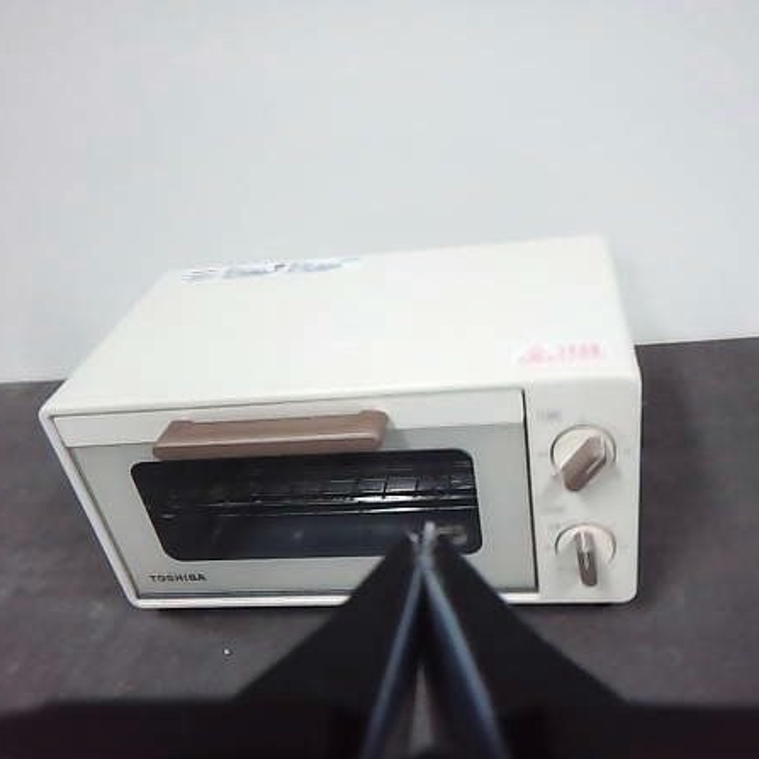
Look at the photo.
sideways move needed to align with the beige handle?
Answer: 6.2 centimetres to the left
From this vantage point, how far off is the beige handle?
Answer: ~42.5 centimetres
